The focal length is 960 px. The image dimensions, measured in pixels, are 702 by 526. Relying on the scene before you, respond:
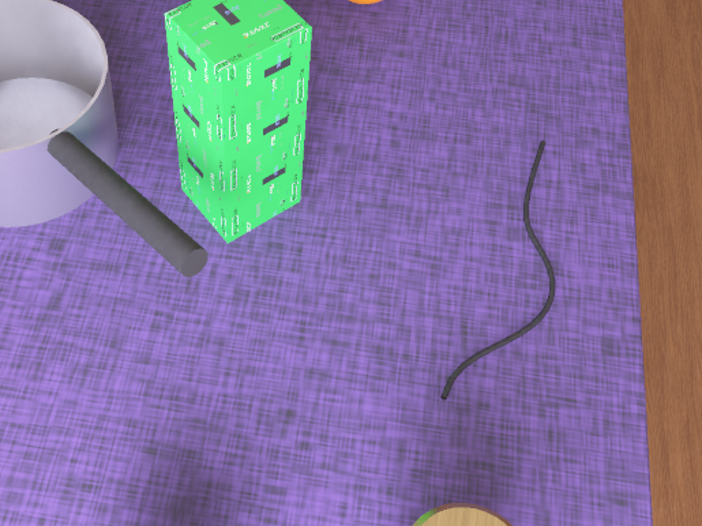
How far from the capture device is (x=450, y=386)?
70.8cm

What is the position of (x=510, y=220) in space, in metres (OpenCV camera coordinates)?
(0.130, -0.035, 0.802)

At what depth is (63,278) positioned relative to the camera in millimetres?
734

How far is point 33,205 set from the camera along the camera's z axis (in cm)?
73.8

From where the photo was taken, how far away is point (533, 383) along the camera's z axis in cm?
72.0

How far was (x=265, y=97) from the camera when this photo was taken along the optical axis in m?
0.655

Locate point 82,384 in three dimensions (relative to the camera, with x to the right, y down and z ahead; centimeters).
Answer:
(-19.5, 8.9, 68.7)

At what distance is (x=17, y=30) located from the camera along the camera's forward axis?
79.5 cm

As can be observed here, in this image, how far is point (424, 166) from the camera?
82.5 cm

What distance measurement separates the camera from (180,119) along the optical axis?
0.708 meters

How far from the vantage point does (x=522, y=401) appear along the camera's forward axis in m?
0.712
